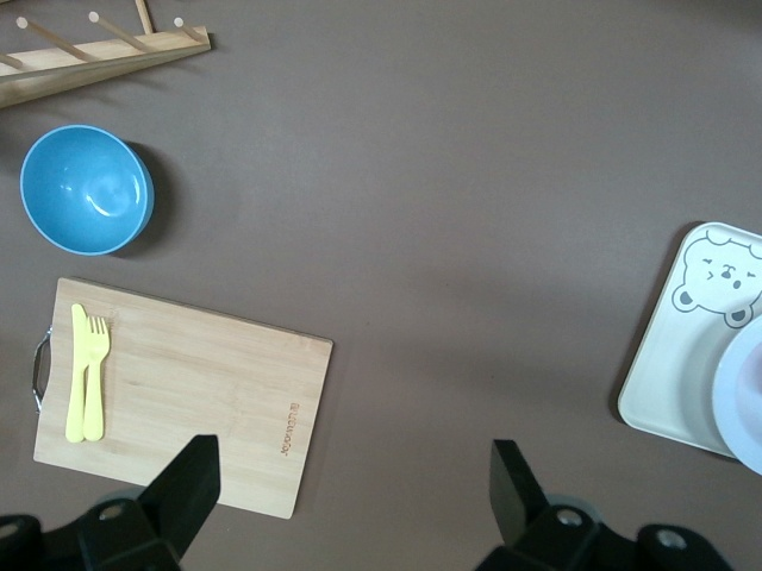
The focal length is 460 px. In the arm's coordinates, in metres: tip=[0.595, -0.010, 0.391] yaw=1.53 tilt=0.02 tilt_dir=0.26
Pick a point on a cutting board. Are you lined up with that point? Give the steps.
Cutting board: pixel (188, 371)
Where the gripper would land: (374, 306)
Gap right in the image ≈ -0.222 m
Gap up in the image ≈ -0.073 m
Image right, in the arm's axes = (cos(yaw), sin(yaw)) = (cos(1.53), sin(1.53)) = (0.041, 0.999)
Image up, in the arm's axes = (-sin(yaw), cos(yaw)) = (-0.999, 0.041)
Move = gap right × image right + gap up × image up = -0.222 × (0.041, 0.999) + (-0.073) × (-0.999, 0.041) = (0.064, -0.225) m
Target = tip + move = (0.595, -0.010) + (0.064, -0.225) = (0.659, -0.235) m
Length of the move = √(0.064² + (-0.225)²) = 0.234 m
Lined up (within 0.02 m)? 0.234 ≥ 0.02, so no
